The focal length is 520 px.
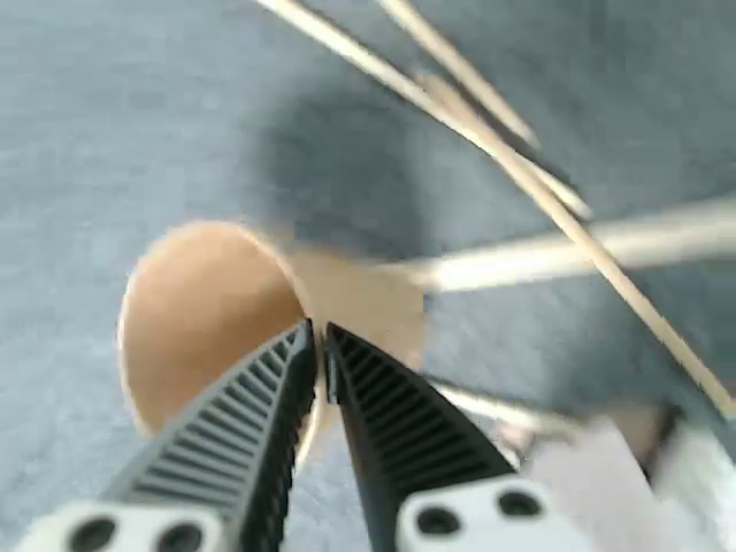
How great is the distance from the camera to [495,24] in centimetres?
18.7

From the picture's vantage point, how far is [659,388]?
0.219 metres

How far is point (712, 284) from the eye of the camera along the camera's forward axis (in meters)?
0.204

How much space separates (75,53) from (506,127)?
173mm

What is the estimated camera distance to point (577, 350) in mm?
219

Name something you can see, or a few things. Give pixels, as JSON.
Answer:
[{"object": "single paper cup", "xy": [197, 299]}]

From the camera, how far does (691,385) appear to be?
0.216m

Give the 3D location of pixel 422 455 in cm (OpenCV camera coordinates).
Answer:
(0.9, 3.0, 8.8)

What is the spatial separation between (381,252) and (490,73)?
8.0cm

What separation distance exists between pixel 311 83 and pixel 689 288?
169mm

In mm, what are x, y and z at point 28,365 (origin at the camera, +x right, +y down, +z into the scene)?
(-169, 43, 260)

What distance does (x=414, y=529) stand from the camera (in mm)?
70

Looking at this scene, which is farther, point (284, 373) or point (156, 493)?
point (284, 373)

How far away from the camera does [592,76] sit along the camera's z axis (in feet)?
0.618

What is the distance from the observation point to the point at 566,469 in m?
0.217

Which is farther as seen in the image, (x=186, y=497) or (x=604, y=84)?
(x=604, y=84)

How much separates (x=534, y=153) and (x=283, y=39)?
0.105 meters

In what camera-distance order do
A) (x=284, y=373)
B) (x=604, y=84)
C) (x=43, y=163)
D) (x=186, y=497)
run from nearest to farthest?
(x=186, y=497)
(x=284, y=373)
(x=604, y=84)
(x=43, y=163)
